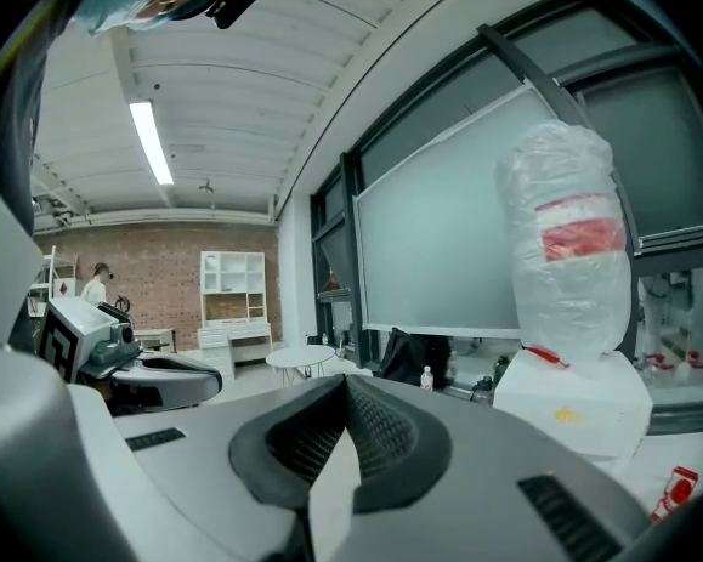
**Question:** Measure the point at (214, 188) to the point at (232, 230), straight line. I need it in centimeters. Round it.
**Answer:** roughly 86 cm

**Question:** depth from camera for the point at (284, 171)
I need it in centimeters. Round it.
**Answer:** roughly 260 cm

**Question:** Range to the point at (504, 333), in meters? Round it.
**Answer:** roughly 0.82 m

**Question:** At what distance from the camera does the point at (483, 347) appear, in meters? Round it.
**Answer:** roughly 1.02 m

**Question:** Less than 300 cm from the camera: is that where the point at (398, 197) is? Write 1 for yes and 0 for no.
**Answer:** 1

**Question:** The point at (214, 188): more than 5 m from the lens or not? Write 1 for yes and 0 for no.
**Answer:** 0

